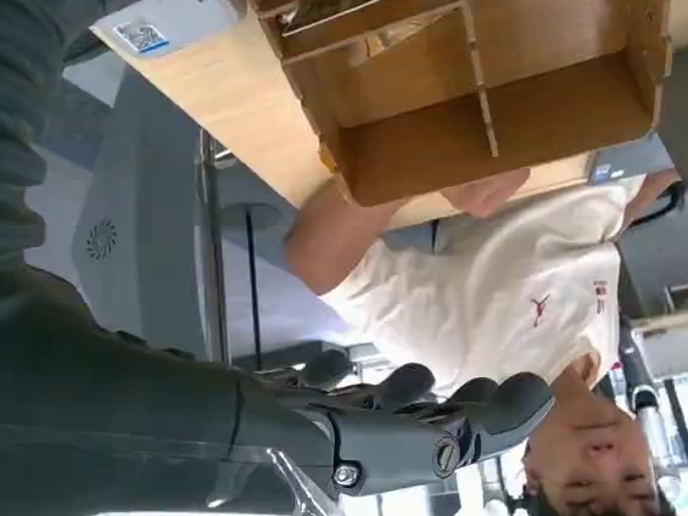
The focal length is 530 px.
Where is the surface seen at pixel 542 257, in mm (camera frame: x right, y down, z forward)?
(322, -1, 827)

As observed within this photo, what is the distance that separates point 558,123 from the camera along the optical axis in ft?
1.051

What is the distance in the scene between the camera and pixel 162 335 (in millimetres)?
1176

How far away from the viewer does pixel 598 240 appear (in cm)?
89.2

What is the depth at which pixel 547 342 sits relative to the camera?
0.832 metres

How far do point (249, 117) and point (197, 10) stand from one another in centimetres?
15.4

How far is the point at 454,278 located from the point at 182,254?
29.83 inches

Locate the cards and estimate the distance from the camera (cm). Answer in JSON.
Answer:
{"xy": [346, 3], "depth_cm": 24.8}

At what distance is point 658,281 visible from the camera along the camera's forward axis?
2.384 meters

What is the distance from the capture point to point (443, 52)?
1.063 ft

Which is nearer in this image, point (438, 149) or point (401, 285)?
point (438, 149)

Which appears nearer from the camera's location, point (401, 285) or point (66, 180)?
point (401, 285)

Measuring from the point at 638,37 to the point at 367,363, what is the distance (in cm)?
578.0

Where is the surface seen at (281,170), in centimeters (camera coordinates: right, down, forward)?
(-6.4, -9.2, 56.7)

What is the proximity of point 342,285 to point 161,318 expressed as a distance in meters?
0.616

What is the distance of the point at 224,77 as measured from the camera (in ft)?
1.390

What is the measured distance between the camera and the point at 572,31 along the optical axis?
311 mm

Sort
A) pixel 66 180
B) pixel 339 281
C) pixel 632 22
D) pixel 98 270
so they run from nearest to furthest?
pixel 632 22 → pixel 339 281 → pixel 98 270 → pixel 66 180
